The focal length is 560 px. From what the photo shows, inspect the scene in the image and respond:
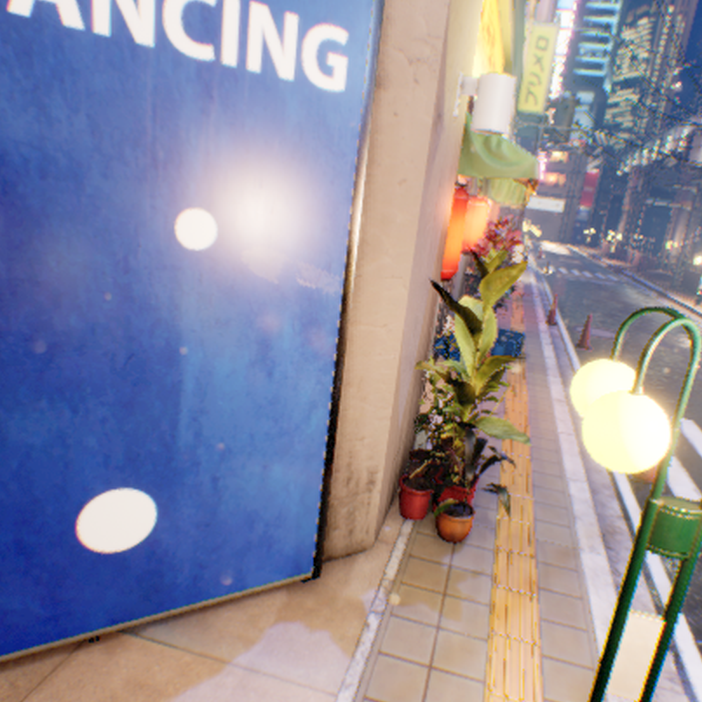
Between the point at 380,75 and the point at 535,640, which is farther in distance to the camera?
the point at 535,640

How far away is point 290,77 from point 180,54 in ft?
1.75

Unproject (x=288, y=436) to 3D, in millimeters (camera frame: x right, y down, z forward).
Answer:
(-375, 532, 3485)

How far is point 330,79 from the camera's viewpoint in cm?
297

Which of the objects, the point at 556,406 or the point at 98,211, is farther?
the point at 556,406

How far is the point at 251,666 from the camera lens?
10.7 ft

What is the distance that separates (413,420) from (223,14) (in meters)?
3.89

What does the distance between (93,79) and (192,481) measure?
208 cm

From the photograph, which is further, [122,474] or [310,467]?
[310,467]

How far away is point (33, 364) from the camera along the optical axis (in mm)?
2714

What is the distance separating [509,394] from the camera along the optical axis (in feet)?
28.0

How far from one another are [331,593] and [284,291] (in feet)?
7.09

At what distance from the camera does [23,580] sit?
2.98 m

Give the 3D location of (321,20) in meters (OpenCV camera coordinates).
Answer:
(-0.14, -1.67, 2.86)

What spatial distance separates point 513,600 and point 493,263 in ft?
8.35

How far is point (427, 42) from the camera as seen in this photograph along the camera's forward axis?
11.2 feet

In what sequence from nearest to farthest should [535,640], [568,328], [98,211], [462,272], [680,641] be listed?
[98,211] < [535,640] < [680,641] < [462,272] < [568,328]

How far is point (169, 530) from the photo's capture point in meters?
3.29

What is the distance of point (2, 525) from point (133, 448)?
676 mm

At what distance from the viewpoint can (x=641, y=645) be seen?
2.25 m

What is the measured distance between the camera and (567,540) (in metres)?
4.77

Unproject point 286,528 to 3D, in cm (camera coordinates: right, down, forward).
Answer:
(-41, 117, 368)

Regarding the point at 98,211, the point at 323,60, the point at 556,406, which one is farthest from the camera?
the point at 556,406
